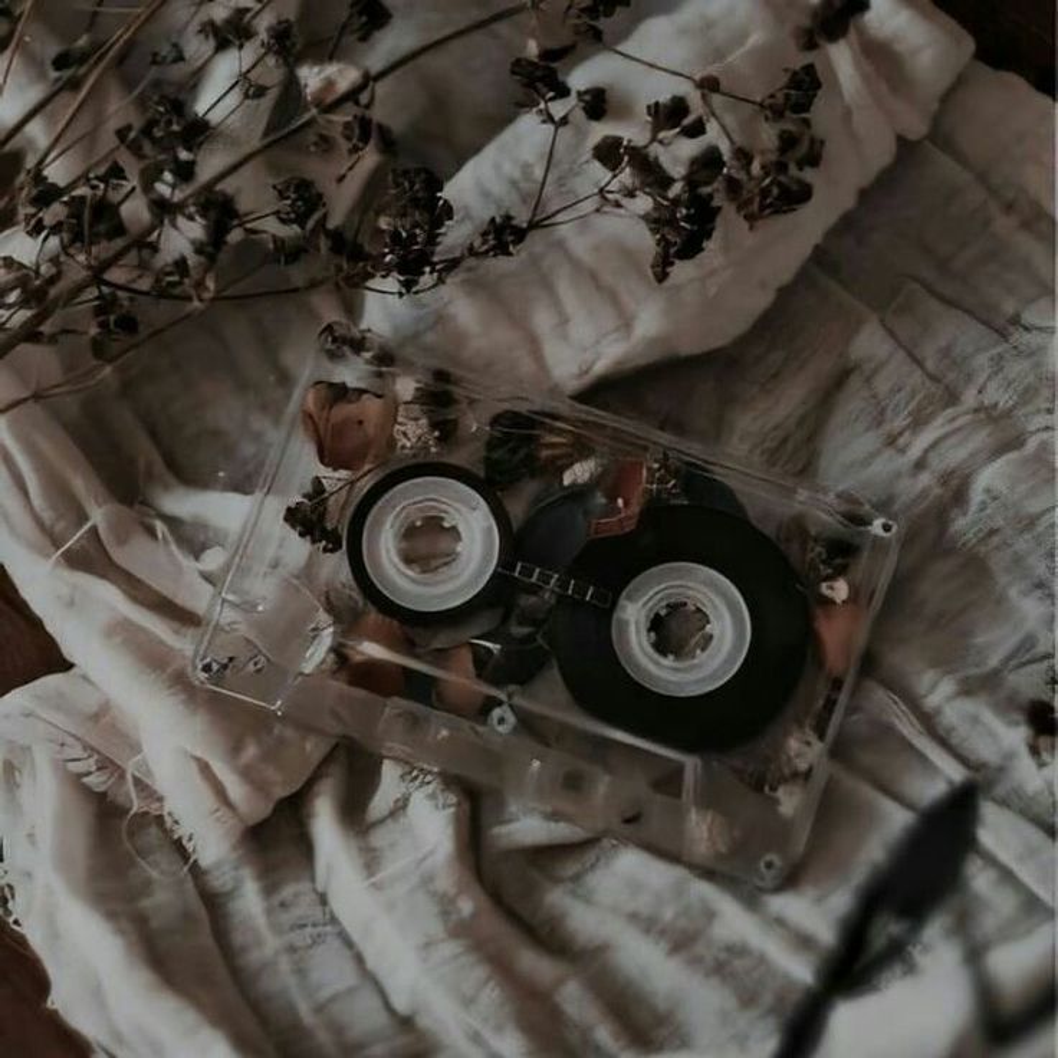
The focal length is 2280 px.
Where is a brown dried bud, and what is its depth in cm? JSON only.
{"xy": [348, 426], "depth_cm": 37.2}
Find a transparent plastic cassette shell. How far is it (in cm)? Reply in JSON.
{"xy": [534, 722], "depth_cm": 36.7}
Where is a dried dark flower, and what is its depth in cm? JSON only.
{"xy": [411, 224], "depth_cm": 35.2}
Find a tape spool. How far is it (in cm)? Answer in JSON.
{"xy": [686, 628], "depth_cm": 36.8}
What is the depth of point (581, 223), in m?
0.37
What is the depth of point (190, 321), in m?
0.39
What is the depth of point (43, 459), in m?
0.38
